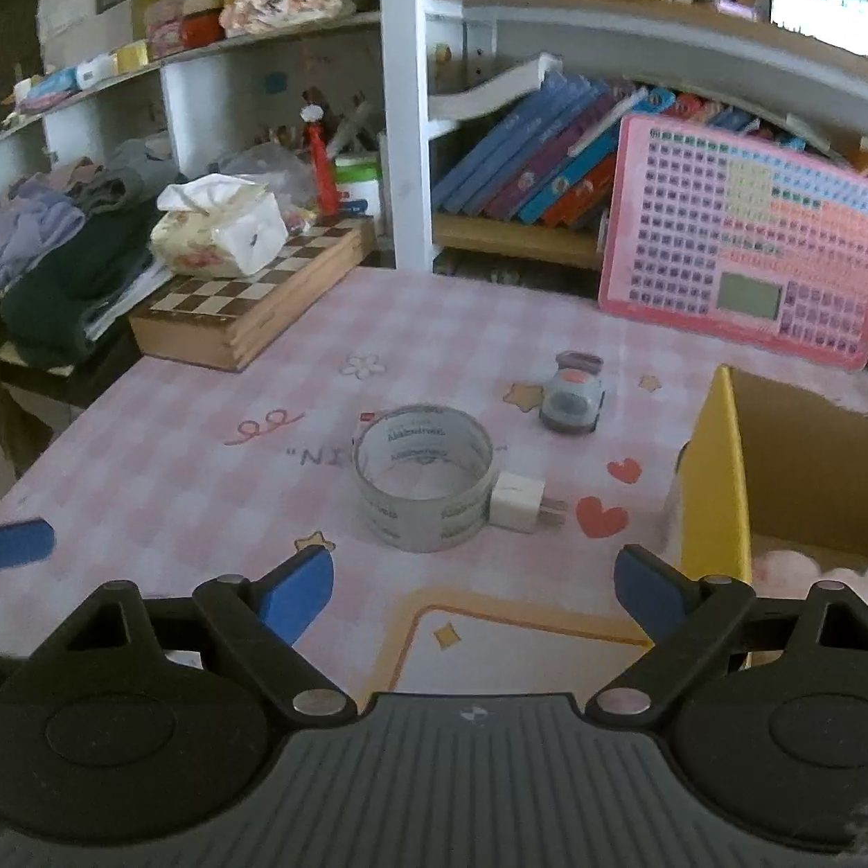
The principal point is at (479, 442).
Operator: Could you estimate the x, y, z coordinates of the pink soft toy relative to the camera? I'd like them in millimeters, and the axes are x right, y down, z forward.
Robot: (162, 71, 214)
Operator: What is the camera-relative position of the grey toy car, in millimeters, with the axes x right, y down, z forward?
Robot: (74, -22, 357)
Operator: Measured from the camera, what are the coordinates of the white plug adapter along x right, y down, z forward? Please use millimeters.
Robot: (29, 44, 295)
